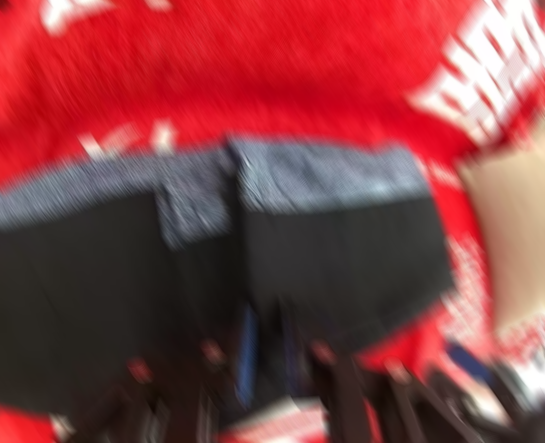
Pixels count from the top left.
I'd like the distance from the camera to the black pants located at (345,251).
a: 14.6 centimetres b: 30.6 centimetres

a

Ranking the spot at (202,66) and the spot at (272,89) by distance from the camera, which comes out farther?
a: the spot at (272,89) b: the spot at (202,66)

a

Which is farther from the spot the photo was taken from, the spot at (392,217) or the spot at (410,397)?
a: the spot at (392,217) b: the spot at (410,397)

a

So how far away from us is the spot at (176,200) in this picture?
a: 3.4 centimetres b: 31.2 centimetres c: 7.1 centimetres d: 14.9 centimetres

d

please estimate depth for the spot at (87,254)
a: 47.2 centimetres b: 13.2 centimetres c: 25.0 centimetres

b

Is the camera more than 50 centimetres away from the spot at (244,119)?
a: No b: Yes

a

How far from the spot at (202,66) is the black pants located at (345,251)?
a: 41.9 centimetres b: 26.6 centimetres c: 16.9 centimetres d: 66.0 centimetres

c

